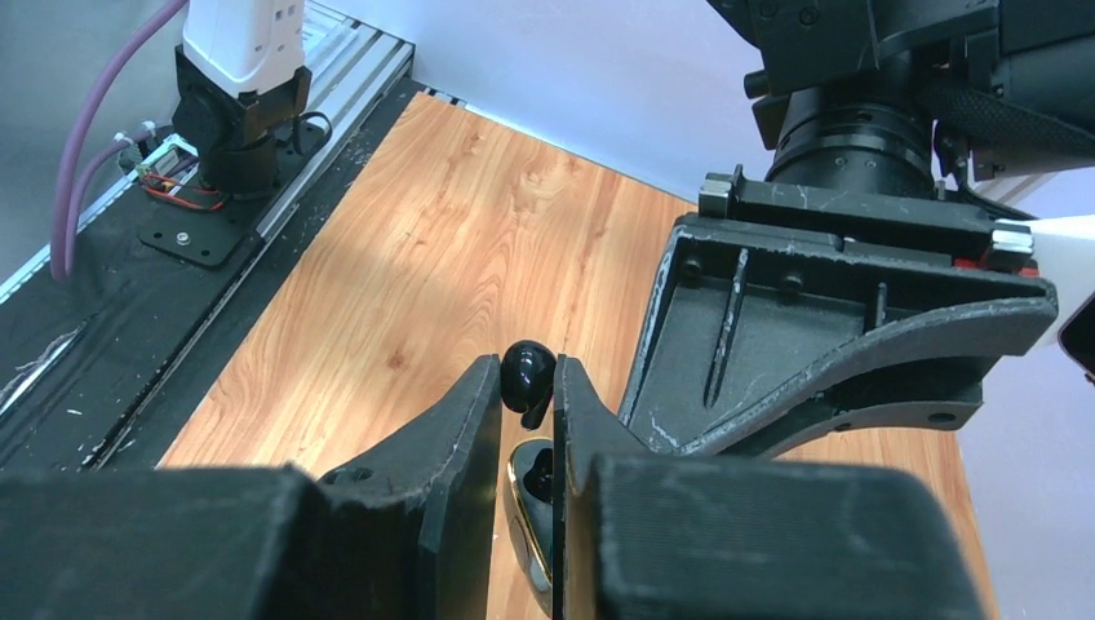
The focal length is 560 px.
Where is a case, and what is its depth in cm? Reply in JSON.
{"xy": [527, 510], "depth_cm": 15.7}
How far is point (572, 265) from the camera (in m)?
0.58
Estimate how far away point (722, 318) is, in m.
0.17
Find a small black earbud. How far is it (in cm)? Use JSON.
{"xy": [527, 367], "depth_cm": 13.6}
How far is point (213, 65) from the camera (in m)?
0.37
